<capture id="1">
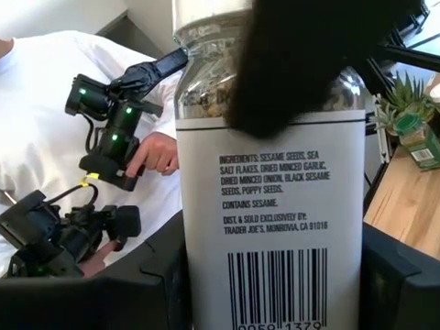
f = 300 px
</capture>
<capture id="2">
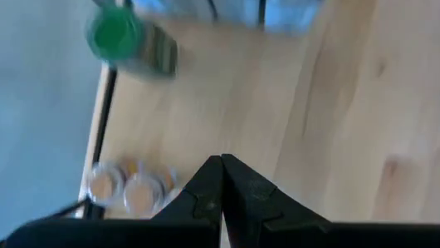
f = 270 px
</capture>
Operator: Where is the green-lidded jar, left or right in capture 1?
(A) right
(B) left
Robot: A
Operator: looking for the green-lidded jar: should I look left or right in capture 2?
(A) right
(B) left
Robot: B
